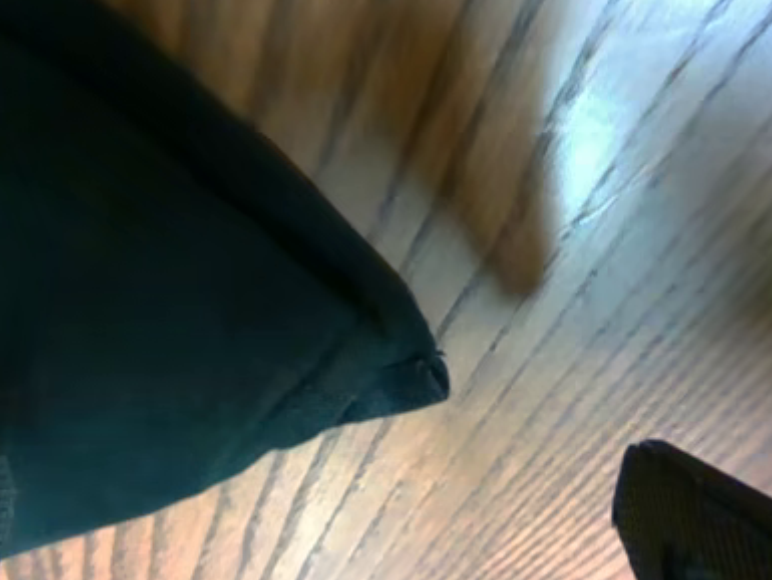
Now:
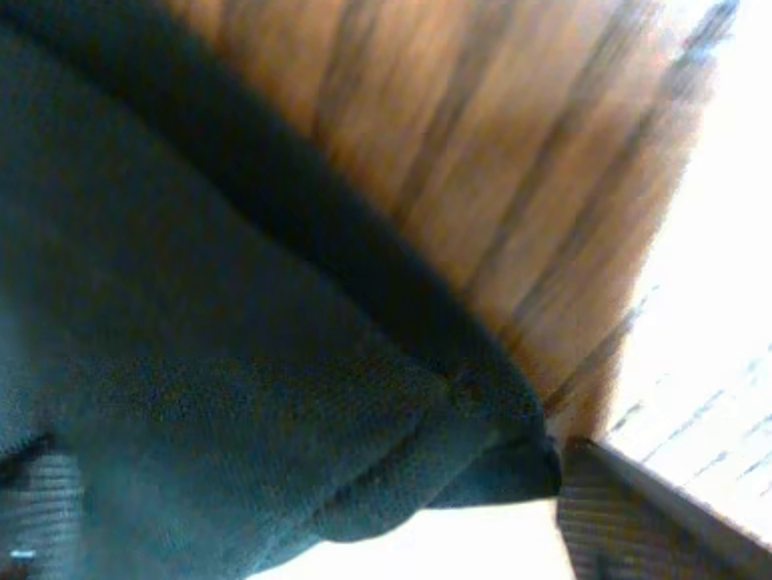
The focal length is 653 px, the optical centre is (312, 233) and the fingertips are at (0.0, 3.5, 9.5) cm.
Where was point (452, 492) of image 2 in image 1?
[359, 406]
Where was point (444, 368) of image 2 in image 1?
[353, 295]
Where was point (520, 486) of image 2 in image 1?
[414, 397]
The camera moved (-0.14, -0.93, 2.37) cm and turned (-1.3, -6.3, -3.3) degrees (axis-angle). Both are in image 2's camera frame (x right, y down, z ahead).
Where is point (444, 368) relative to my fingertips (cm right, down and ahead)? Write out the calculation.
Same point in image 1: (353, 295)
Lens distortion: small
Without the rotation = (353, 295) rotated by (1.3, 6.3, 3.3) degrees = (422, 285)
Disparity in y = 285 − 368 = -83 px
Pixels from centre = 285 − 233 = 52 px
Depth = (focal length × move down − pixels from centre × move ahead) / disparity = (653 × (-0.93) − 52 × 2.37) / (-83) = (-607.29 − 123.24) / (-83) = -730.53 / (-83) = 8.8 cm
Right of the camera = (x − centre x) × depth / focal length = (444 − 312) × 8.8 / 653 = 1.8 cm
Down from the camera = (y − centre y) × depth / focal length = (368 − 233) × 8.8 / 653 = 1.8 cm
Offset = (right, down, depth) − fingertips = (1.8, 1.8, 8.8) − (0.0, 3.5, 9.5) = (1.8, -1.7, -0.7) cm
Between the fingers? no
